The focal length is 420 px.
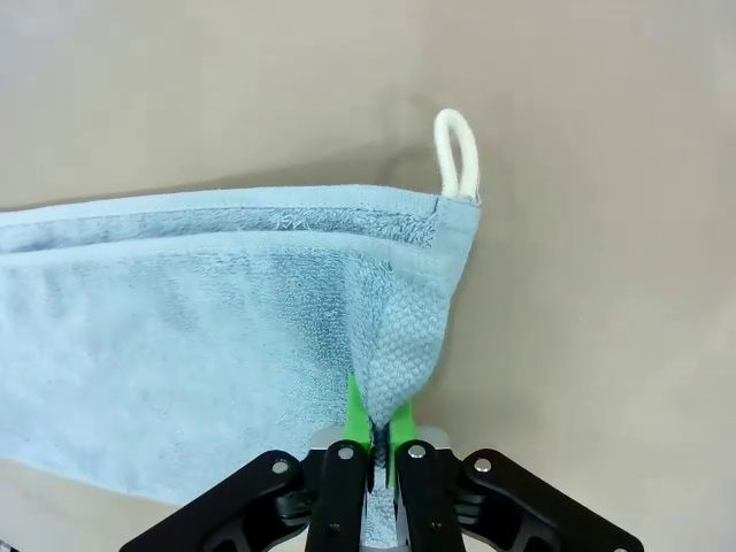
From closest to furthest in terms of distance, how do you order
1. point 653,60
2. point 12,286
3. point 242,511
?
point 242,511, point 653,60, point 12,286

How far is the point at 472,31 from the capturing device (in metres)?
0.133

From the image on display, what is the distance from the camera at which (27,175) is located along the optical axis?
157 mm

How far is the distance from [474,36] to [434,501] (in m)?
0.150

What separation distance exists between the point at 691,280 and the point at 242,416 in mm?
222

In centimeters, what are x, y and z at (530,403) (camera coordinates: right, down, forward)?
(7.8, 5.9, 18.6)

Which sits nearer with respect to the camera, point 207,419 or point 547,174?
point 547,174

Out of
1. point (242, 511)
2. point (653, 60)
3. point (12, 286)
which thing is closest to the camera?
point (242, 511)

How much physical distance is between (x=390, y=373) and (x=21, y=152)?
21.1cm

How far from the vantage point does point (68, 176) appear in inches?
6.19

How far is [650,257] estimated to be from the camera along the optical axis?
158mm

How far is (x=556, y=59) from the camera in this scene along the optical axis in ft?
0.439

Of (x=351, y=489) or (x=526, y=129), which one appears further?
(x=526, y=129)

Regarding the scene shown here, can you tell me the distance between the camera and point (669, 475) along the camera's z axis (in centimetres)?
20.5

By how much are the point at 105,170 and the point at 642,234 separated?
23.9 centimetres

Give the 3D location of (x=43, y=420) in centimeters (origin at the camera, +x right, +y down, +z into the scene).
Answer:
(-19.7, 8.4, 18.6)

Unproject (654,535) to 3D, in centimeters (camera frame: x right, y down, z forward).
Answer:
(22.6, 20.1, 22.9)

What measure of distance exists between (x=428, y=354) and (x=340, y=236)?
4.8 centimetres

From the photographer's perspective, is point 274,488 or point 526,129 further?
point 526,129

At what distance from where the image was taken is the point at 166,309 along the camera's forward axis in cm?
15.7

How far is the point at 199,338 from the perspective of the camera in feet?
0.530

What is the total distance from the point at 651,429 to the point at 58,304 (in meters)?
0.321

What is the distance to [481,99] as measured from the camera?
0.465 feet
